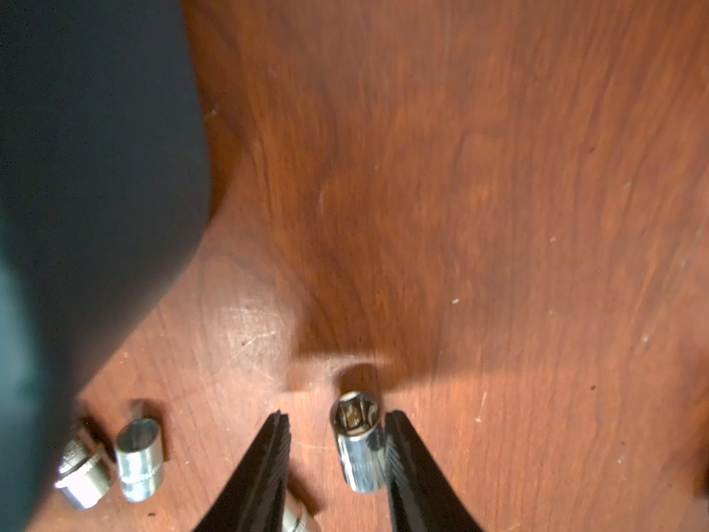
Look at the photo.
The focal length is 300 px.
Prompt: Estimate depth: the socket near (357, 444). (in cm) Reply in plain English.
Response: The picture puts the socket near (357, 444) at a depth of 9.8 centimetres.

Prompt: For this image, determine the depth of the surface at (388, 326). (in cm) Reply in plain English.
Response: In this image, the depth of the surface at (388, 326) is roughly 9.8 centimetres.

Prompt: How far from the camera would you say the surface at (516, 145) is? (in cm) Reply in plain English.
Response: Judging by eye, the surface at (516, 145) is 8.0 centimetres from the camera.

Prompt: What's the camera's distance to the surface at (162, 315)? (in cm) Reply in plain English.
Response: The z-distance from the camera to the surface at (162, 315) is 9.4 centimetres.

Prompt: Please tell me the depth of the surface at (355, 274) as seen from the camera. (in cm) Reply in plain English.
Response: The range from the camera to the surface at (355, 274) is 9.1 centimetres.

